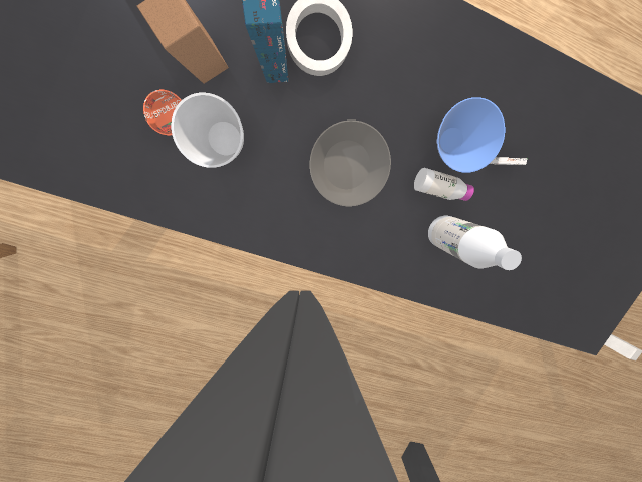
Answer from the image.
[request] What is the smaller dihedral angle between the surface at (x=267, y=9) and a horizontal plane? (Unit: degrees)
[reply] 0
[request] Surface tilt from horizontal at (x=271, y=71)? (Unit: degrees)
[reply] 90
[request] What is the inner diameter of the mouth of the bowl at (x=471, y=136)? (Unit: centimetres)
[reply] 11
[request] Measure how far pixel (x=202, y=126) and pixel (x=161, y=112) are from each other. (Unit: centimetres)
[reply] 8
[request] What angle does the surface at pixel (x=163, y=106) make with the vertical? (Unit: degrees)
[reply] 90
